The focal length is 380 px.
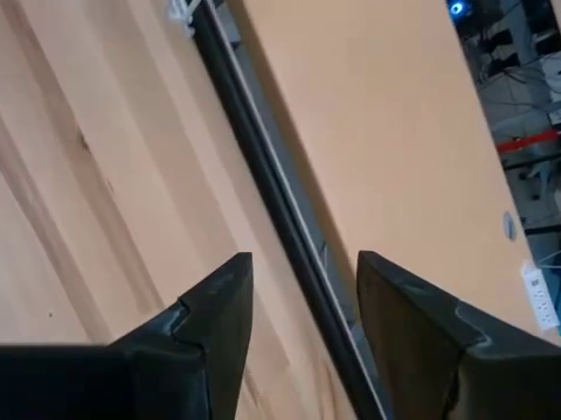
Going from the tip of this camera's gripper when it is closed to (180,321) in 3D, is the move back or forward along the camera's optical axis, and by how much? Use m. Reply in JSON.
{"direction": "back", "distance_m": 0.044}

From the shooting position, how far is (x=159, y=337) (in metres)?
0.060

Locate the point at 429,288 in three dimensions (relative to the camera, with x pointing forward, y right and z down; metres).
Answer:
(0.081, 0.031, 0.017)

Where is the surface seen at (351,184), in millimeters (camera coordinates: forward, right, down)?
(510, 94, -34)

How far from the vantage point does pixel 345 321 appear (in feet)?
1.438

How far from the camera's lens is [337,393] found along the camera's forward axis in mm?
423

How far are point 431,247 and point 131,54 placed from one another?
1.760ft

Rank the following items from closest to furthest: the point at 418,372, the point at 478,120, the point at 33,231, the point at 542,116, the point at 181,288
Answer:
the point at 418,372 → the point at 33,231 → the point at 181,288 → the point at 478,120 → the point at 542,116

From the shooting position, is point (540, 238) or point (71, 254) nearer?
point (71, 254)

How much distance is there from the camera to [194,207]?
0.335 meters

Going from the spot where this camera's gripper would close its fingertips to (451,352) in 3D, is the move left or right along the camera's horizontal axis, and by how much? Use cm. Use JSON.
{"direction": "right", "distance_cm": 2.1}

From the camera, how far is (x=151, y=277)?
29.6 cm

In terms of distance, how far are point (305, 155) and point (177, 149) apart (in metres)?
0.175

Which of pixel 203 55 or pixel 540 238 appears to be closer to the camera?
pixel 203 55

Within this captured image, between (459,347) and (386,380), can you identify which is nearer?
(459,347)

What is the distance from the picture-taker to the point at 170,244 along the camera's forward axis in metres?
0.312

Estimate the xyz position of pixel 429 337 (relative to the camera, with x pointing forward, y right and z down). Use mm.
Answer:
(69, 27, 23)

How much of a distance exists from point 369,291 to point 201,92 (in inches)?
12.32

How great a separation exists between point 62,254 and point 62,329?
50mm

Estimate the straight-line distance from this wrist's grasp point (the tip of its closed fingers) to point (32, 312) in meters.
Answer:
0.215

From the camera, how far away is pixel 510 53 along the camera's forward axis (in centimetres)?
273.9

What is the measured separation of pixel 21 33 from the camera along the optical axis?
259 mm

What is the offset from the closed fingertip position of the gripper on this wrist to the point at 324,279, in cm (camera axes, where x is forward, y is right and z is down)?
(30.9, 4.1, 5.9)

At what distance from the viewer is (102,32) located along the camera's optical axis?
301mm

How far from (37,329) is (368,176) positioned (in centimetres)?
43.5

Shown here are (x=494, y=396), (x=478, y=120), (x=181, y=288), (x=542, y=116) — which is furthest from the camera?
(x=542, y=116)

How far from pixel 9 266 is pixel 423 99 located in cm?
71.8
